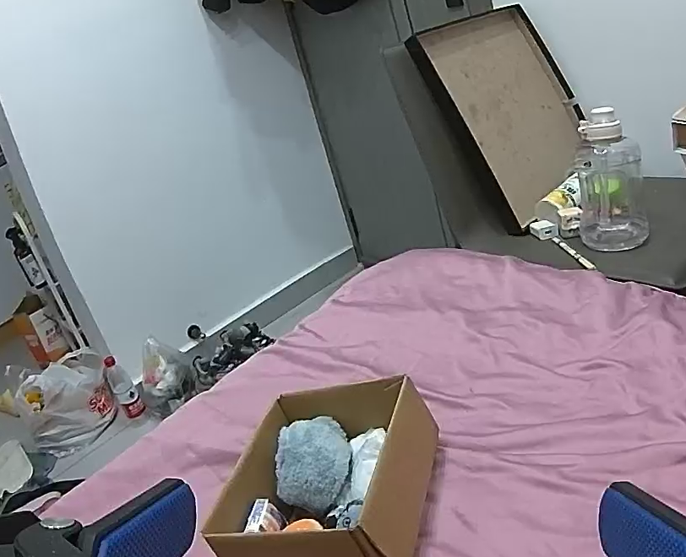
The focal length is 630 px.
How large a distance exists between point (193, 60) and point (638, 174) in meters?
1.284

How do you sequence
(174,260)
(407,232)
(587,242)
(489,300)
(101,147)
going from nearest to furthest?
(489,300) < (587,242) < (101,147) < (174,260) < (407,232)

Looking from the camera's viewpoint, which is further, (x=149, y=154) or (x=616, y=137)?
(x=149, y=154)

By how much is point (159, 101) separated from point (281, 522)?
4.619ft

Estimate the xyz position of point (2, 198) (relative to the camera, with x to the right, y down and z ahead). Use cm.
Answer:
(-150.2, -37.6, 248.7)

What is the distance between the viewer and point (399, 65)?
1.069 meters

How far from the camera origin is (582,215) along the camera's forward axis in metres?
0.992

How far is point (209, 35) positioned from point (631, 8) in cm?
116.1

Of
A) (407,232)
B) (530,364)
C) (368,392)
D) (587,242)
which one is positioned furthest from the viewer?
(407,232)

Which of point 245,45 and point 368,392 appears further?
point 245,45

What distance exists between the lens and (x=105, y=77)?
1556 millimetres

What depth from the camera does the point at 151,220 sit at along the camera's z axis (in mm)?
1721

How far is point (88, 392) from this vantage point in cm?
168.7

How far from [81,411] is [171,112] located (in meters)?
0.876

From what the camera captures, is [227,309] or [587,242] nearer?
[587,242]

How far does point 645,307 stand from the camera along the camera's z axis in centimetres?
71.1

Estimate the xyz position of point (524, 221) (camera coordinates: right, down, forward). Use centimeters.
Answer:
(32.1, -10.5, 109.2)

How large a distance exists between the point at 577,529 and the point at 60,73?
1567 millimetres

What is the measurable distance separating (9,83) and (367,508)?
145.8 centimetres

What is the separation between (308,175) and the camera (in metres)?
2.031

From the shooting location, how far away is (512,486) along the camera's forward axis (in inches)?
21.19

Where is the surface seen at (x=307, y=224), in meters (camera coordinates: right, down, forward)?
(-0.118, -0.176, 2.059)

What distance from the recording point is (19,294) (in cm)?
258.0
